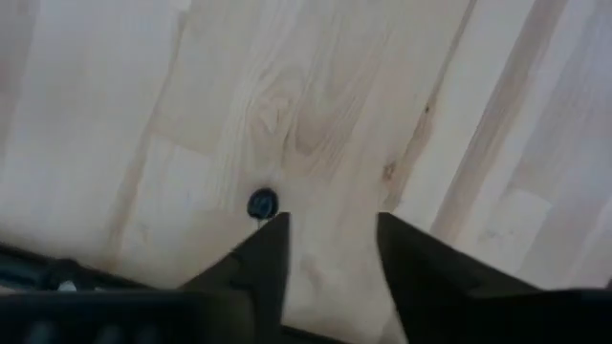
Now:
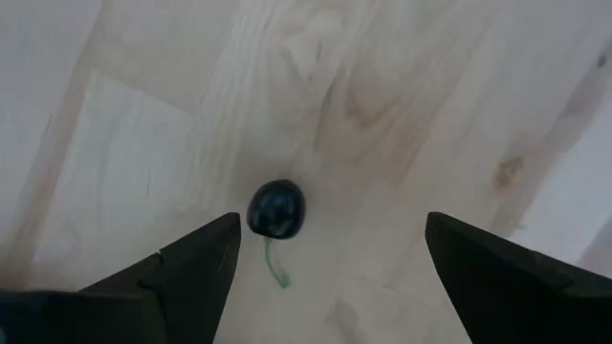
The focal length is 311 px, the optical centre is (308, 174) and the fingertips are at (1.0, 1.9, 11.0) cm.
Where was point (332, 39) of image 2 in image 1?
[284, 109]
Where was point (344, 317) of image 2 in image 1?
[308, 262]
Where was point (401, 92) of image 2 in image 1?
[325, 132]
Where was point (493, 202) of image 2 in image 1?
[384, 189]
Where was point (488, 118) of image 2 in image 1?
[374, 142]
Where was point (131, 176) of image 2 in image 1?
[177, 193]
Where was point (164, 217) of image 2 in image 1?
[198, 214]
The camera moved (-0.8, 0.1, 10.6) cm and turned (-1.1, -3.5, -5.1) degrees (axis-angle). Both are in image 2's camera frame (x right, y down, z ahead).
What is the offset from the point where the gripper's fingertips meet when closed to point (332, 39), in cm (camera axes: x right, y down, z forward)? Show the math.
In image 1: (284, 109)
Lens distortion: small
With the camera's turn undone = (284, 109) rotated by (1.1, 3.5, 5.1) degrees = (309, 102)
Disparity in y = 102 − 39 = 63 px
Pixels from centre = 102 − 174 = -72 px
Depth = (focal length × move down − pixels from centre × move ahead) ÷ disparity = (311 × 0.1 − (-72) × 10.6) ÷ 63 = (31.1 − (-763.2)) ÷ 63 = 794.3 ÷ 63 = 12.6 cm
Right of the camera = (x − centre x) × depth ÷ focal length = (332 − 308) × 12.6 ÷ 311 = 1.0 cm
Down from the camera = (y − centre y) × depth ÷ focal length = (39 − 174) × 12.6 ÷ 311 = -5.5 cm
From the fingertips = (right, down, depth) − fingertips = (1.0, -5.5, 12.6) − (1.0, 1.9, 11.0) = (0.0, -7.4, 1.6) cm
Between the fingers? no
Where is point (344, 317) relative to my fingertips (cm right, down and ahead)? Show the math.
In image 1: (308, 262)
Lens distortion: small
With the camera's turn undone = (308, 262) rotated by (1.1, 3.5, 5.1) degrees = (319, 256)
Disparity in y = 256 − 317 = -61 px
Pixels from centre = 256 − 174 = 82 px
Depth = (focal length × move down − pixels from centre × move ahead) ÷ disparity = (311 × 0.1 − 82 × 10.6) ÷ (-61) = (31.1 − 869.2) ÷ (-61) = -838.1 ÷ (-61) = 13.7 cm
Right of the camera = (x − centre x) × depth ÷ focal length = (344 − 308) × 13.7 ÷ 311 = 1.6 cm
Down from the camera = (y − centre y) × depth ÷ focal length = (317 − 174) × 13.7 ÷ 311 = 6.3 cm
From the fingertips = (right, down, depth) − fingertips = (1.6, 6.3, 13.7) − (1.0, 1.9, 11.0) = (0.6, 4.4, 2.7) cm
Between the fingers? no
